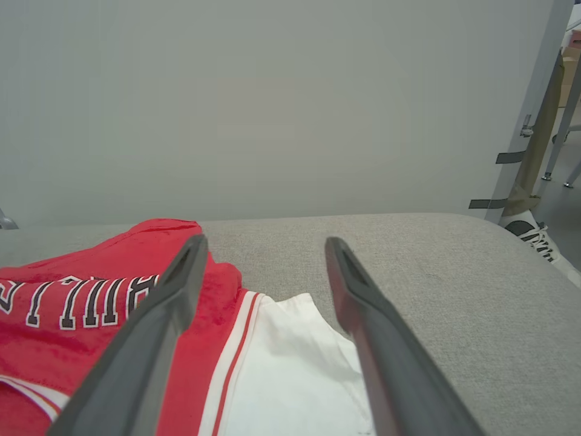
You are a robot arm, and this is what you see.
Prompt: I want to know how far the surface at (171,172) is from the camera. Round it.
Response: 61 cm

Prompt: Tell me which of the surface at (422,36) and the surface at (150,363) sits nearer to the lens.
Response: the surface at (150,363)

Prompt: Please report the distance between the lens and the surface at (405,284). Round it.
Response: 31 cm

